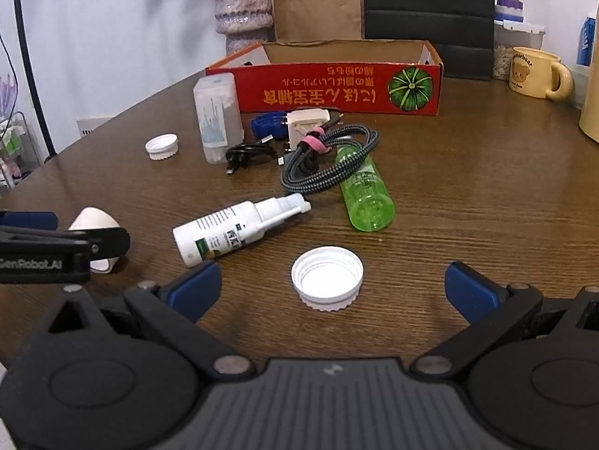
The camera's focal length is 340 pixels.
Query: Using the wrist camera's axes, express the position of the white container seen at (217, 104) relative to the white cap seen at (163, 146) as left/right, up/down and forward/back distances. Use mm.
Result: right by 83, then up by 35, then back by 43
Query: in this photo, which way does the white cap seen at (163, 146) have to slide to end up at the white plastic lid seen at (327, 276): right or left?
Result: right
Query: is the white plastic lid seen at (327, 276) less than 20 millimeters across
Write 1 for yes and 0 for no.
Result: 0
